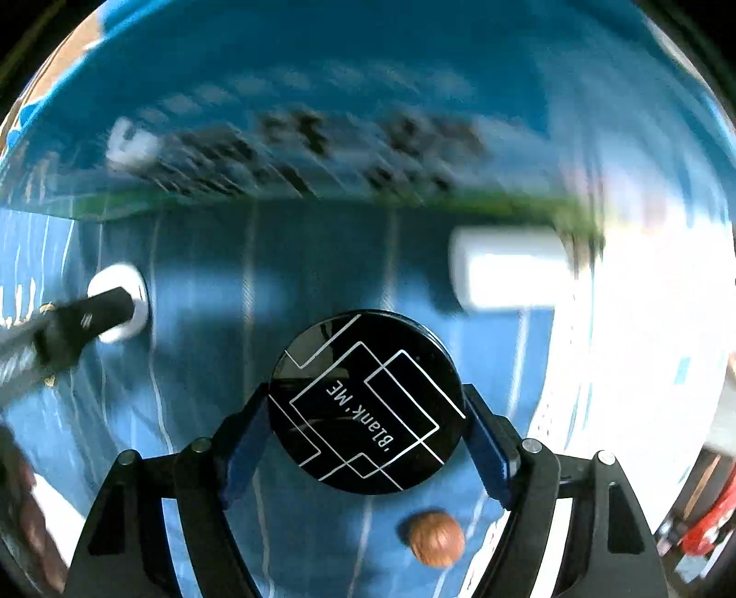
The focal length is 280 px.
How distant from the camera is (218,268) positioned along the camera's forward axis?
0.12 m

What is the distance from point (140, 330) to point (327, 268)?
116 millimetres

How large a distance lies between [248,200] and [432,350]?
0.10 m

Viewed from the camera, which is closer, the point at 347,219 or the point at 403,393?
the point at 403,393

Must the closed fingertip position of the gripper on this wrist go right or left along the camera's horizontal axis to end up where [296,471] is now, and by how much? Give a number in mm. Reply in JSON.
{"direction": "left", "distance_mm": 38}

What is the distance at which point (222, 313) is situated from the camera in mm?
122

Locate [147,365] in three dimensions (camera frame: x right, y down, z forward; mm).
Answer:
(-127, 32, 126)

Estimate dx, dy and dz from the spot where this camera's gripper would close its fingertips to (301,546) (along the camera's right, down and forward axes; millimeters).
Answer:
(-45, 120, 6)

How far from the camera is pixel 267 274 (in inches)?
4.73

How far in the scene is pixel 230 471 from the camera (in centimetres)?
6.5

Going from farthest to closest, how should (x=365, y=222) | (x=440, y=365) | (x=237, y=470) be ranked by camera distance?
(x=365, y=222), (x=440, y=365), (x=237, y=470)

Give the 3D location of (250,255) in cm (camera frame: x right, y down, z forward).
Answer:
(-5.3, -2.5, 12.0)

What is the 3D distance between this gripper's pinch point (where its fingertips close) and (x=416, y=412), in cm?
4.0

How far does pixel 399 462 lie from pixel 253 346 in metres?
0.08

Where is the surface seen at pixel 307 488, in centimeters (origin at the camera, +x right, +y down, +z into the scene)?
(-3.2, 9.6, 12.9)

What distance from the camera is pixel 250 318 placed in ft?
0.40

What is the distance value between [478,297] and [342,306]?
5.6 cm

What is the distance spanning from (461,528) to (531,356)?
116 millimetres

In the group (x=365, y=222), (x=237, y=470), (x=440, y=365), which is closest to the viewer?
(x=237, y=470)

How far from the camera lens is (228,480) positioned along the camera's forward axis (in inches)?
2.46

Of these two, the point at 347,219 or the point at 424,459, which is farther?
the point at 347,219

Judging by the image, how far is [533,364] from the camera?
0.12m

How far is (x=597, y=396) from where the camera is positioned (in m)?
0.12

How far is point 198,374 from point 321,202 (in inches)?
4.15

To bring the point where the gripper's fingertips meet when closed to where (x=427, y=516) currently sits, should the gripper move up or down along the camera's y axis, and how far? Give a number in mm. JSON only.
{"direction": "down", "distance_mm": 79}

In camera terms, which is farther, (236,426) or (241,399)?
(241,399)

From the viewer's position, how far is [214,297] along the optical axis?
0.398 feet
